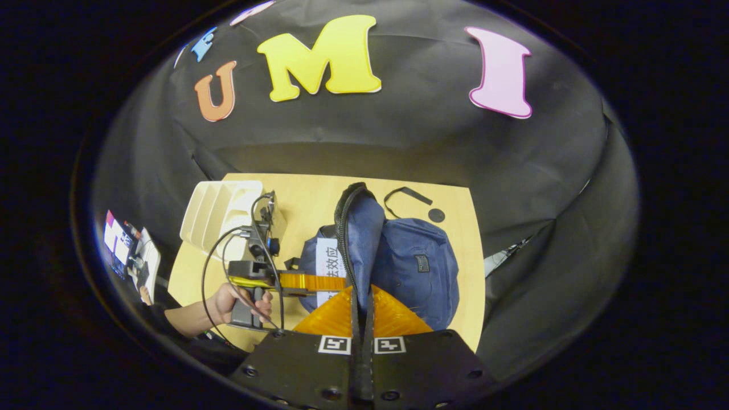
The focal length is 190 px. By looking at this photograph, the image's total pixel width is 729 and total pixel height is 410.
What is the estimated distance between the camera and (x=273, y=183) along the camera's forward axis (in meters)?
0.678

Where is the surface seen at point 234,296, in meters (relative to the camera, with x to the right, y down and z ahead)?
(-0.204, 0.154, 0.197)

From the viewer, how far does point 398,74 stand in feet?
1.027

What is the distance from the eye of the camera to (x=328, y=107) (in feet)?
1.426

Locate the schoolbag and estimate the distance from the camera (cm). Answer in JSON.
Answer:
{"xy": [419, 262], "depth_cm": 39.8}

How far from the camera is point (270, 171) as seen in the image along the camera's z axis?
2.307ft

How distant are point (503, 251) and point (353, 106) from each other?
45.78 inches

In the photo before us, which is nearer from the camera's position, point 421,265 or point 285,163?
point 421,265

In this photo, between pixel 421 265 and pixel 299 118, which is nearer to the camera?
pixel 421 265

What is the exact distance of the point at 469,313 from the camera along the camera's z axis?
0.337 m

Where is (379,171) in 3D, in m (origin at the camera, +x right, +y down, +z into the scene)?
(0.046, -0.146, 0.608)

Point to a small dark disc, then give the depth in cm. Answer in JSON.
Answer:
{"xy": [436, 214], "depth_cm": 53.9}

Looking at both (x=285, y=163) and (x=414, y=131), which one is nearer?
(x=414, y=131)

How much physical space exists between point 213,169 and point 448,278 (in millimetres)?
1254

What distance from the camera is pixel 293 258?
18.41 inches

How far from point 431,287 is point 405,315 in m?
0.311

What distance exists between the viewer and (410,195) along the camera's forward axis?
59.2cm

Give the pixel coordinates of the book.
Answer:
(327, 259)

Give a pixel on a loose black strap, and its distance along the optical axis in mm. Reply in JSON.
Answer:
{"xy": [421, 198], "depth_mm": 582}

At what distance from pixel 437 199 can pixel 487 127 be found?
31.4cm

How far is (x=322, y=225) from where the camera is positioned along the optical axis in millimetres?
544

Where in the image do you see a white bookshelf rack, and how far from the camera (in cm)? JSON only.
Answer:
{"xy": [219, 214], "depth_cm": 42.0}
